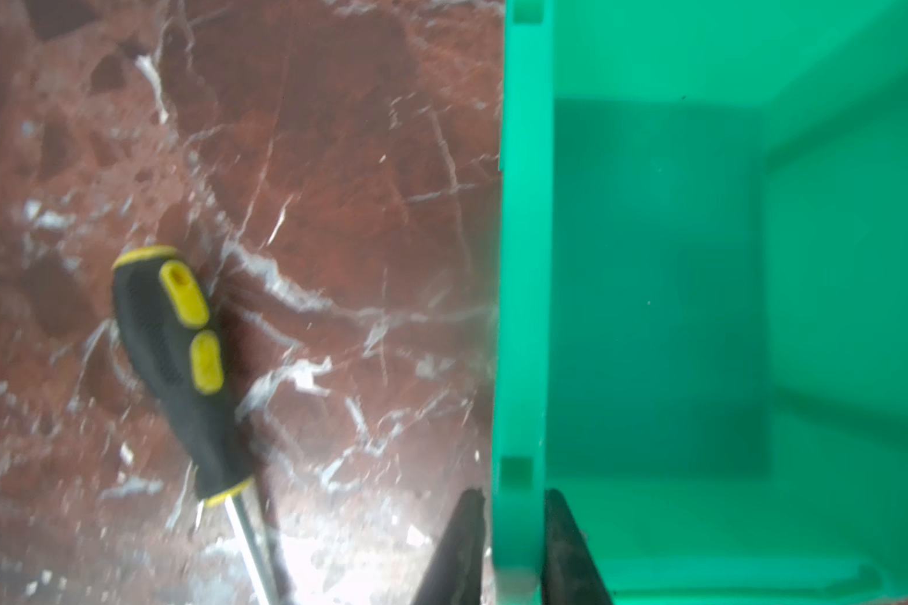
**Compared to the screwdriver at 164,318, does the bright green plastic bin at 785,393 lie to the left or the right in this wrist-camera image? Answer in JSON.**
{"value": "right"}

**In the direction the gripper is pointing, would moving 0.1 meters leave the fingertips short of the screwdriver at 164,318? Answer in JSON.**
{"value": false}

